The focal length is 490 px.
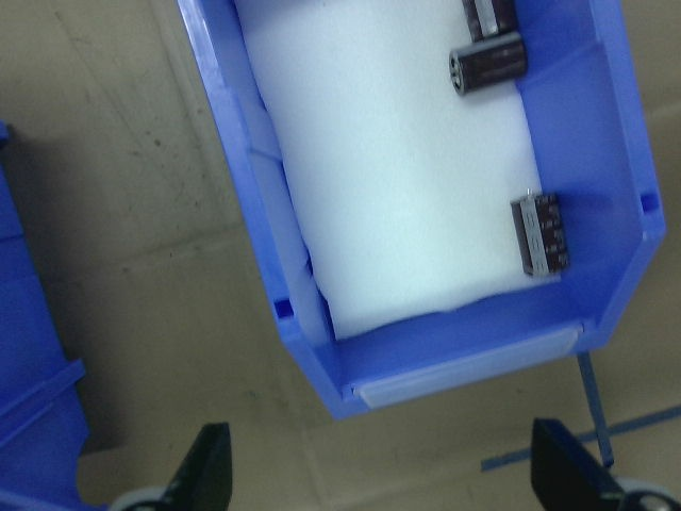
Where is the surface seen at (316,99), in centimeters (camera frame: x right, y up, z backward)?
(-2.0, 10.9, -34.5)

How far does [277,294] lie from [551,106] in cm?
20.8

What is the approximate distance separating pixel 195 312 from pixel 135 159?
0.126 meters

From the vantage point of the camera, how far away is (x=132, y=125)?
0.368 metres

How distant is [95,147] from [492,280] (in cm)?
31.4

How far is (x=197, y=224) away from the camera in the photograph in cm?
37.9

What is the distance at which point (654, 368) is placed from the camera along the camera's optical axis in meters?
0.396

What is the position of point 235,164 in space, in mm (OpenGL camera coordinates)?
(-56, 46, -253)

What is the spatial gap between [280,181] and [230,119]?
3.16 inches

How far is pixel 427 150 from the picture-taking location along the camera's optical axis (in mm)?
349

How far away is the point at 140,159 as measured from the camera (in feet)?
1.220

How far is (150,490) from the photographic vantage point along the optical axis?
1.313 feet

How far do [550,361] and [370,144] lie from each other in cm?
22.5

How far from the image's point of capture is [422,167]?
351 millimetres

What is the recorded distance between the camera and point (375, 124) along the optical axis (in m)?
0.347

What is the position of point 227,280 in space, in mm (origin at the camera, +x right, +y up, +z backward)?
(-92, -20, -386)

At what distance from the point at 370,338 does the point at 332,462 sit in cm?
12.5

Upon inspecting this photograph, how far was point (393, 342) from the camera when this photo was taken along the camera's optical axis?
350 millimetres

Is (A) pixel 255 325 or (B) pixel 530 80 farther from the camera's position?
(A) pixel 255 325

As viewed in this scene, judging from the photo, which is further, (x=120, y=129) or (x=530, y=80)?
(x=120, y=129)

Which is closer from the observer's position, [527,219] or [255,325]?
[527,219]
